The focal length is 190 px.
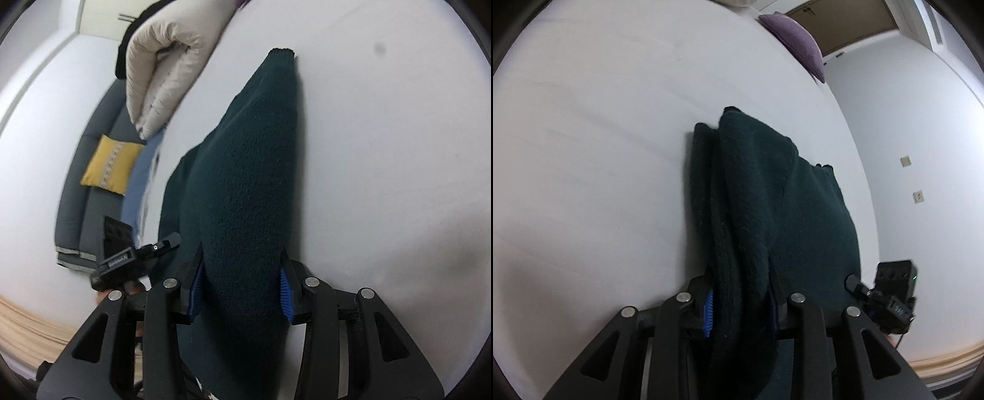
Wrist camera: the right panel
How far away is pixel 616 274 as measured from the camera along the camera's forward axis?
0.275 ft

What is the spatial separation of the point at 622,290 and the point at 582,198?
56 mm

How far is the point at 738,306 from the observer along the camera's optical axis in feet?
0.30

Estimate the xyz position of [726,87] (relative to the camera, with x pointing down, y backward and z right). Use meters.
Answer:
(-0.145, -0.186, -0.015)

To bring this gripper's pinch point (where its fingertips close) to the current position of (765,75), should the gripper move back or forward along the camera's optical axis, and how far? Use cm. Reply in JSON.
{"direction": "forward", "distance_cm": 14.8}

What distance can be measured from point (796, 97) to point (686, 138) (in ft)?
1.15

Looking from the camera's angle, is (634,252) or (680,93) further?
(680,93)

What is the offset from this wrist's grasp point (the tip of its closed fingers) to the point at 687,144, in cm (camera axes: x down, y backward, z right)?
(-8.7, -0.4, -4.0)

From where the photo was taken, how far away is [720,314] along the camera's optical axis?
0.09 metres

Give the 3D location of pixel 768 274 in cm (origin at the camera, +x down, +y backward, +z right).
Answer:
(3.4, -9.7, 1.6)

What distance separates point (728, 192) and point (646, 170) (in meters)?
0.06

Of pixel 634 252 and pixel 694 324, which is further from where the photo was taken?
pixel 634 252

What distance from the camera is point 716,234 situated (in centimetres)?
10.2

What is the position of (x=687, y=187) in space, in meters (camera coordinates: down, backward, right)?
(-0.017, -0.128, -0.036)

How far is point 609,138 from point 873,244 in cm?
79.7

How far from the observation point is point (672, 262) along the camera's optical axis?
109 mm

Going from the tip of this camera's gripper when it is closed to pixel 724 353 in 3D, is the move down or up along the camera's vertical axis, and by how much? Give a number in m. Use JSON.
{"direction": "down", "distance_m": 0.049}

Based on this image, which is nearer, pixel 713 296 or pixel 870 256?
pixel 713 296

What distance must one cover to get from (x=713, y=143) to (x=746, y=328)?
125mm

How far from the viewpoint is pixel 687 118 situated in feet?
0.46

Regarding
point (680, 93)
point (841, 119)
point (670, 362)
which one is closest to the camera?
point (670, 362)

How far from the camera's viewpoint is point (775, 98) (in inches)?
10.68

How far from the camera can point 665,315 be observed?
2.45 inches

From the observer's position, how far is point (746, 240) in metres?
0.10

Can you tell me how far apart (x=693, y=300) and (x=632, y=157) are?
0.303 feet

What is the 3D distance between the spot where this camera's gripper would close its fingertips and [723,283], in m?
0.04

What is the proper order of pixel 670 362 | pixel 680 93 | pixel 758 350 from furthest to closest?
pixel 680 93
pixel 758 350
pixel 670 362
